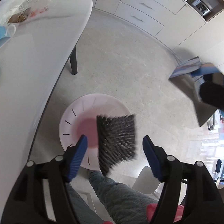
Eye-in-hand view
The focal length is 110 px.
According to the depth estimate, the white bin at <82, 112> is 454 mm from the camera.
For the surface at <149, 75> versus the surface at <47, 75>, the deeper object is the surface at <149, 75>.
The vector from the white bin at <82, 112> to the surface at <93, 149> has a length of 193 mm.
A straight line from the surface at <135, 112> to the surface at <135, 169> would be 564 mm long.
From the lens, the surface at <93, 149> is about 496 mm away.
